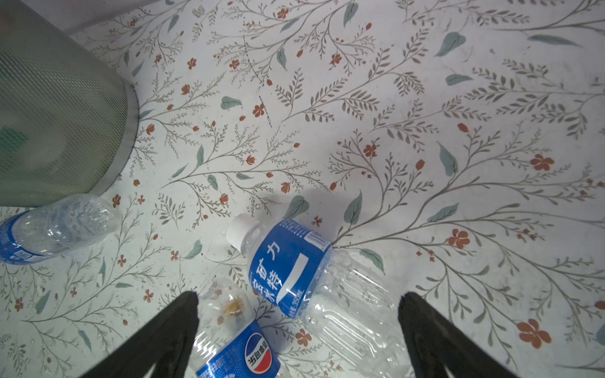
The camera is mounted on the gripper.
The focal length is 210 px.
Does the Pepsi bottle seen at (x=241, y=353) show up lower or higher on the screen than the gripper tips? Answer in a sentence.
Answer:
In the picture, the Pepsi bottle seen at (x=241, y=353) appears lower than the gripper tips.
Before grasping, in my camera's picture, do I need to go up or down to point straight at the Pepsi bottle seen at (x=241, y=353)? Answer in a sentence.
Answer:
I'd say down.
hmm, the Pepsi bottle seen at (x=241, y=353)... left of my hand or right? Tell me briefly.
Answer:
Left for the Pepsi bottle seen at (x=241, y=353).
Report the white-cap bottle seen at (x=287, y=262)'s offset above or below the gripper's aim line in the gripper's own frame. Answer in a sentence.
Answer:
You'd move 30 mm down.
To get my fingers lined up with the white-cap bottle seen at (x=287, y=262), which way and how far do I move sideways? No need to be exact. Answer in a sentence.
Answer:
It's 1 centimetre to the left.
